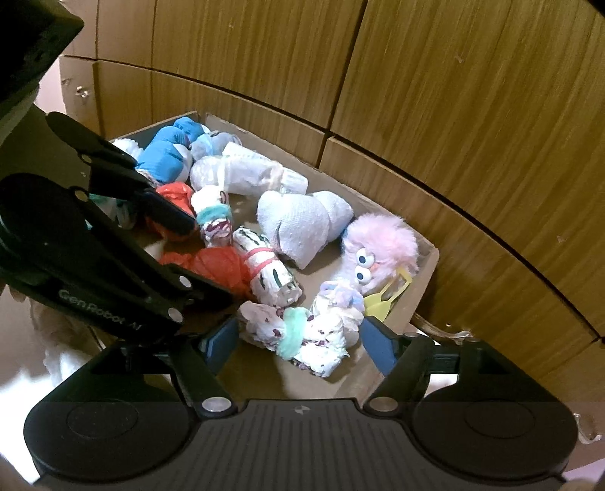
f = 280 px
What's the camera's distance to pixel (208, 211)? By my estimate, pixel (208, 211) is 20.7 centimeters from the camera.
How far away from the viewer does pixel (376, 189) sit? Looking through the camera, pixel (376, 189) is about 23.7 centimeters away.
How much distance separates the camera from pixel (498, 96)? By my estimate, pixel (498, 96) is 13.1 centimeters from the camera.
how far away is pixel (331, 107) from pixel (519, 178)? Pixel (519, 178) and pixel (331, 107) sit about 16.0 centimeters from each other.
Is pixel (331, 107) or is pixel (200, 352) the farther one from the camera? Comparing how far pixel (331, 107) and pixel (200, 352) are from the camera, the farther is pixel (331, 107).
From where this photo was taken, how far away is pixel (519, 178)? From where the picture was taken, pixel (519, 178) is about 15.3 centimeters away.
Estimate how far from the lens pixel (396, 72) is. Pixel (396, 72) lies at roughly 16.6 centimeters from the camera.
